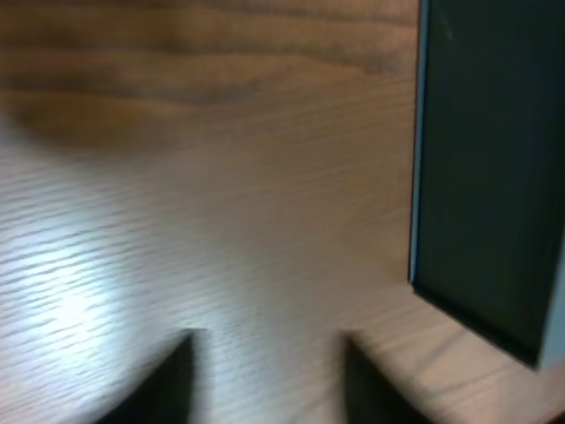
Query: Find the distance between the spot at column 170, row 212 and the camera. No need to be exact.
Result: Estimated at 16 cm.
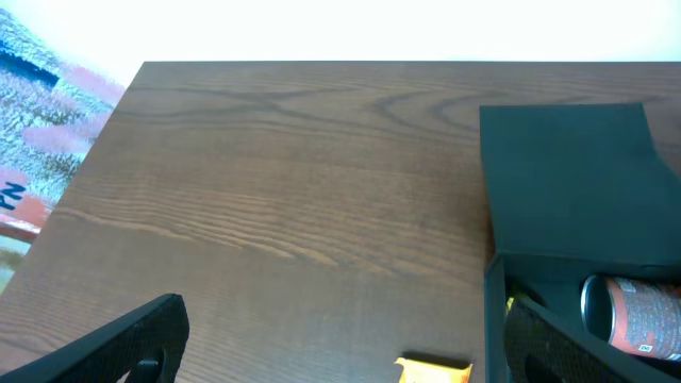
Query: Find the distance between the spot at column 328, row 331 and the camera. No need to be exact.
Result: Estimated at 40 cm.
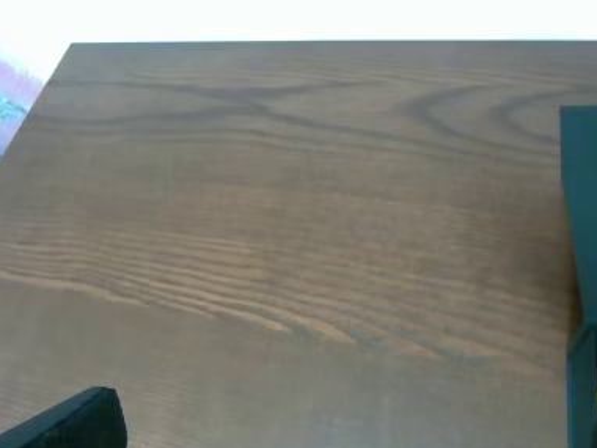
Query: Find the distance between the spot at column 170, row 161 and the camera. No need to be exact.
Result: Estimated at 60 cm.
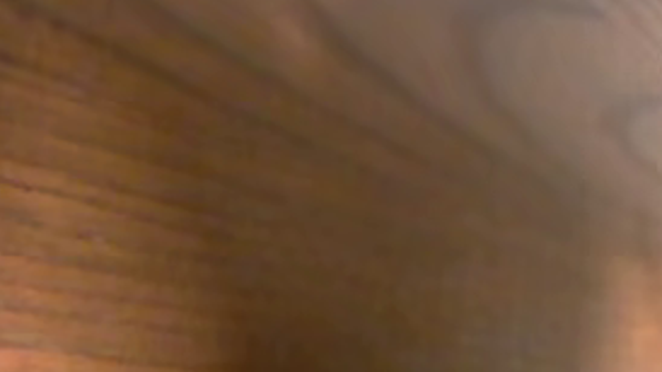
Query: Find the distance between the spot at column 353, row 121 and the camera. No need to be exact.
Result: Estimated at 23 cm.
